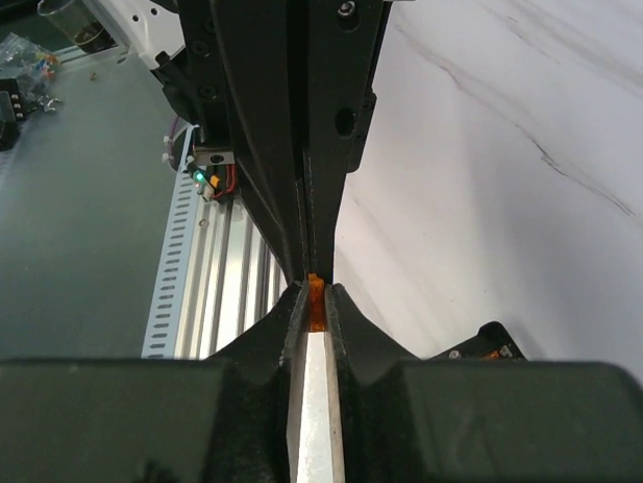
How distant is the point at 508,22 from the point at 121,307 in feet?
1.908

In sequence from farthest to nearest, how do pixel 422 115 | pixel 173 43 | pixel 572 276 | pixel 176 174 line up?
pixel 176 174, pixel 422 115, pixel 173 43, pixel 572 276

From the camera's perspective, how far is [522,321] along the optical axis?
1.121 ft

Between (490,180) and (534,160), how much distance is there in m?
0.048

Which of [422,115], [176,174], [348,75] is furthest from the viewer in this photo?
[176,174]

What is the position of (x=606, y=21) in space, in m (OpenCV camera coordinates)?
(0.325, -0.251, 0.460)

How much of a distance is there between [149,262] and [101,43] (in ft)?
1.730

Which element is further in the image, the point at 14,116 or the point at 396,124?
the point at 14,116

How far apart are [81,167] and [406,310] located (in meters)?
0.540

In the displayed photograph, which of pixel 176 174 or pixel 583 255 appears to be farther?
pixel 176 174

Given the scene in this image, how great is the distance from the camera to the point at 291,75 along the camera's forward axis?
0.133 m

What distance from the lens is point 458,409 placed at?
1.22 inches

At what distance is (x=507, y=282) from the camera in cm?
36.0

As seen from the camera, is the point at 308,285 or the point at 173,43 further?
the point at 173,43

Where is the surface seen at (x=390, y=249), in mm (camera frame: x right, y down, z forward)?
(68, 8, 408)

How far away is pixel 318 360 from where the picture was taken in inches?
14.89

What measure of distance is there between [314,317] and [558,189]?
1.114 ft

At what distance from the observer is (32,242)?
1.889ft

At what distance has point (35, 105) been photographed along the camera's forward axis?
742mm

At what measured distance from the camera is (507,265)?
36.7cm

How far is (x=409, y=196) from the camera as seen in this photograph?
429 millimetres

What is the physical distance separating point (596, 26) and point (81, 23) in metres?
0.808

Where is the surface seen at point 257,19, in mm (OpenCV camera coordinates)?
(-18, -64, 117)
